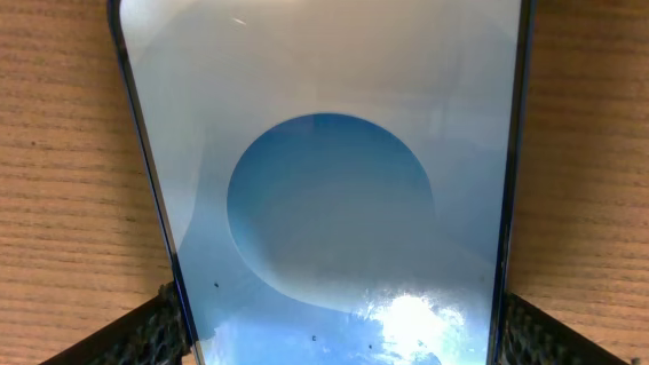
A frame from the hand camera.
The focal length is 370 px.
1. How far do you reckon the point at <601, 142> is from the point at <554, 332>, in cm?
4 centimetres.
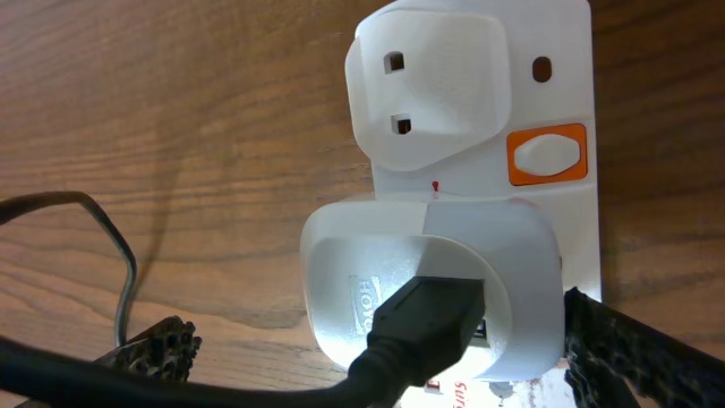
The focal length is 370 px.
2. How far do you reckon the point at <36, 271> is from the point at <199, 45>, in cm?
23 centimetres.
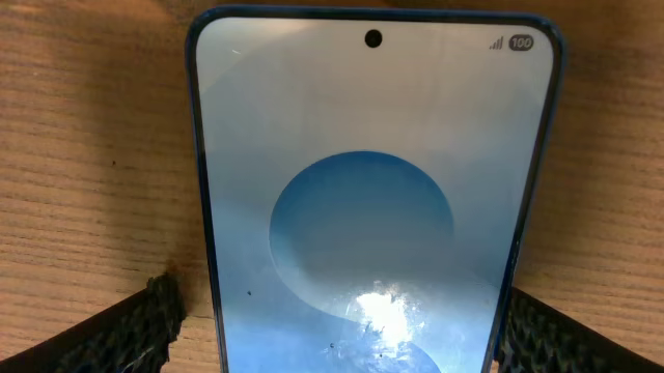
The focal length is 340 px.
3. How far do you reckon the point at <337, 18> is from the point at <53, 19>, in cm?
6 centimetres.
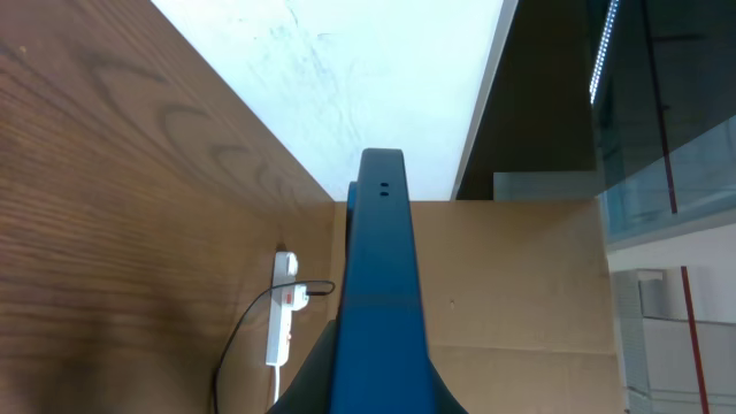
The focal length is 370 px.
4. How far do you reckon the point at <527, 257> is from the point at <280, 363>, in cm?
70 centimetres.
